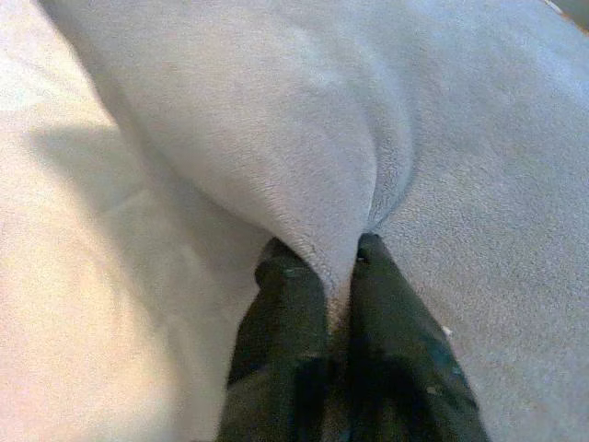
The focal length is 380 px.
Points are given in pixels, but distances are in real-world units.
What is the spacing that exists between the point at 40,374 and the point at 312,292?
7.53 inches

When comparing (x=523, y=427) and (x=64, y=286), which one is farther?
(x=64, y=286)

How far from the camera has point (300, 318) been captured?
6.2 cm

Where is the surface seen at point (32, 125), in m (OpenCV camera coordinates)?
(-0.197, -0.075, 0.280)

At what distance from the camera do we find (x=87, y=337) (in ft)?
0.674

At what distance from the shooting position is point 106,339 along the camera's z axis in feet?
0.678

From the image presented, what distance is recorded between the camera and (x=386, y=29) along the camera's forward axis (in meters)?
0.112

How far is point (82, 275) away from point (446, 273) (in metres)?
0.214

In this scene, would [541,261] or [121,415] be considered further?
[121,415]

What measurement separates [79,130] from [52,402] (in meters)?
0.200

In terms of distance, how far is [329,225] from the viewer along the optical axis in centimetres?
7.4

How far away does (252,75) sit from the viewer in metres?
0.092

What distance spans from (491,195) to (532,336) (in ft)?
0.123

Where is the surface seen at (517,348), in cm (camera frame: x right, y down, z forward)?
(5.0, 2.8, 8.5)

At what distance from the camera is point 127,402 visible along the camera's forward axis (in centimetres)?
19.2

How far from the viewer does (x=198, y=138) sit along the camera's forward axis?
0.090m

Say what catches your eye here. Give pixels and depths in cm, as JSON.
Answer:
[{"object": "pinched fabric", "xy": [335, 266], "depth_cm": 7.1}]

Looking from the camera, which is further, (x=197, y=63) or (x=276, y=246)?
(x=197, y=63)
